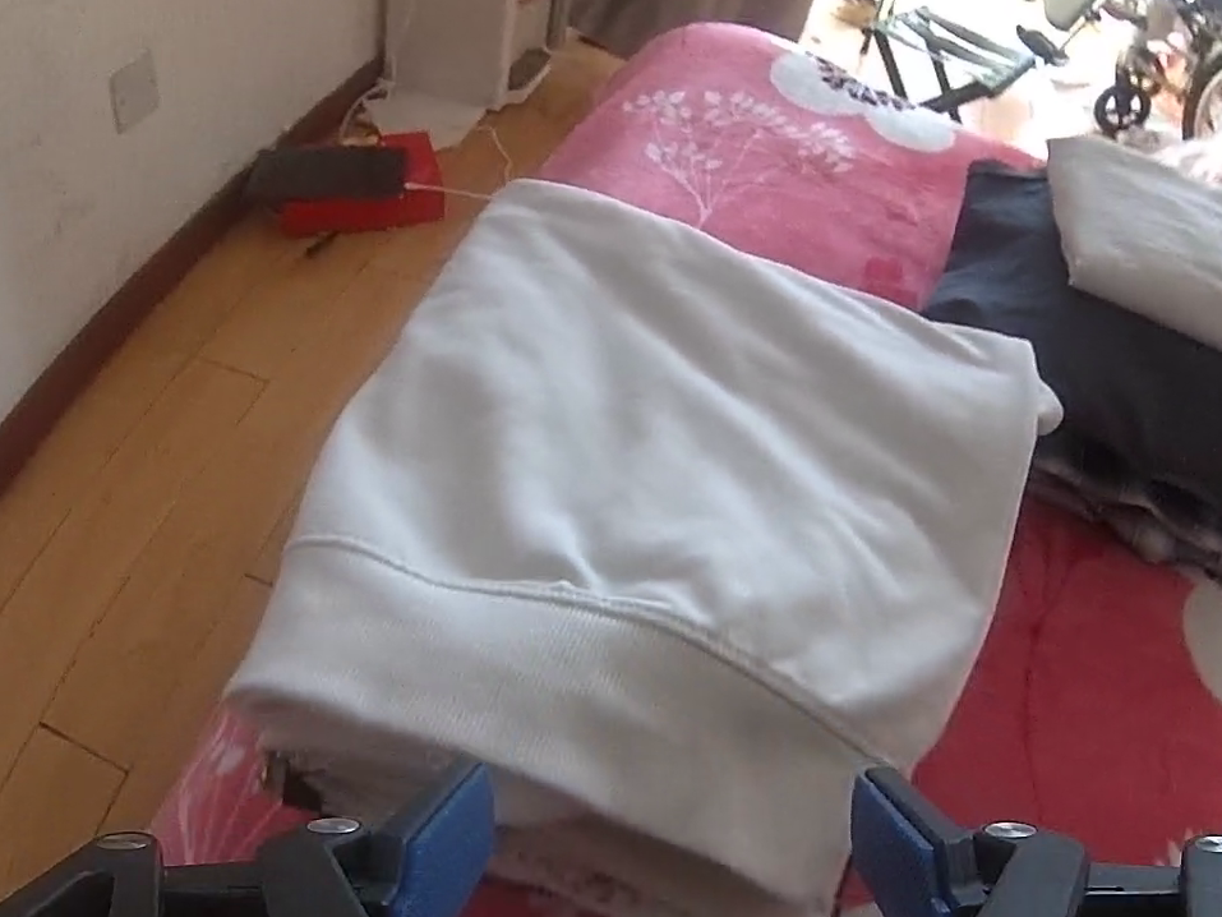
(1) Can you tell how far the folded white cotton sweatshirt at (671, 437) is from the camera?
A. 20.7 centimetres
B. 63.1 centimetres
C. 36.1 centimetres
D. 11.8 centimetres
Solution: C
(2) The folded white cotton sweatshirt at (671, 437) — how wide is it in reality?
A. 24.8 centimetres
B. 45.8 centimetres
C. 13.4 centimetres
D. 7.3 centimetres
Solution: A
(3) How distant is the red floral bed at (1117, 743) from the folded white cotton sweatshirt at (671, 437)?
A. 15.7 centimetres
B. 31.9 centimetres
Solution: B
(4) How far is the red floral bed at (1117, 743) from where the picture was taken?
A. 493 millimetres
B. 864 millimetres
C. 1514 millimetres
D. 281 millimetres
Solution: A
